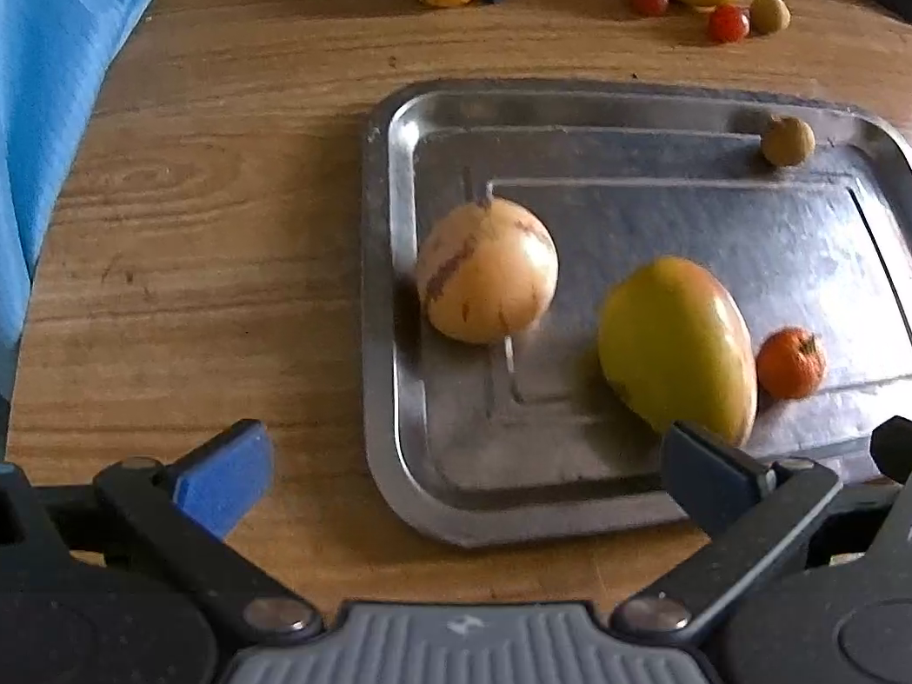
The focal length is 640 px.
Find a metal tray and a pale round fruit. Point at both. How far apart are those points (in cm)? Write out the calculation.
Metal tray: pixel (511, 442), depth ~ 22.2 cm
Pale round fruit: pixel (487, 262), depth ~ 21.2 cm
Difference across the image ~ 6.4 cm
Depth difference = 22.2 - 21.2 = 1.0 cm
Straight-line distance = sqrt(difference across the image**2 + depth difference**2) = sqrt(6.4**2 + 1.0**2) = 6.5 cm
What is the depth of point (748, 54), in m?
0.35
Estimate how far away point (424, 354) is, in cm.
23.6
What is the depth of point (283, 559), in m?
0.19
